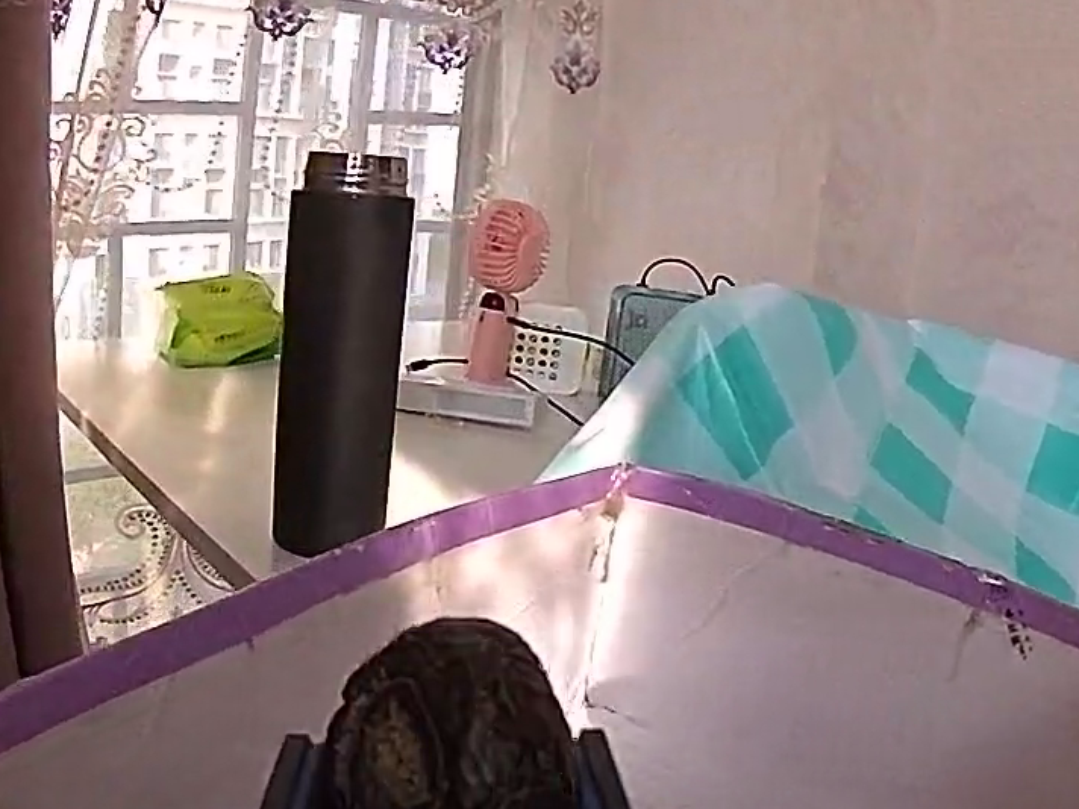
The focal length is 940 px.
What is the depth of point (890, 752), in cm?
33.6
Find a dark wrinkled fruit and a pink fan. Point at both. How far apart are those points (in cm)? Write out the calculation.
Dark wrinkled fruit: pixel (450, 776), depth: about 10.8 cm
Pink fan: pixel (503, 281), depth: about 85.7 cm
Offset across the image: about 27.1 cm
Depth offset = 85.7 - 10.8 = 74.9 cm
Straight-line distance = sqrt(offset across the image^2 + depth offset^2) = sqrt(27.1^2 + 74.9^2) = 79.7 cm
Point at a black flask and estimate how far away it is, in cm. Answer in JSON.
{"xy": [337, 356], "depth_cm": 47.1}
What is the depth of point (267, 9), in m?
0.917
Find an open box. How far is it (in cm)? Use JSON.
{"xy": [288, 584], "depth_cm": 27.5}
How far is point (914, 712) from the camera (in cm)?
32.8
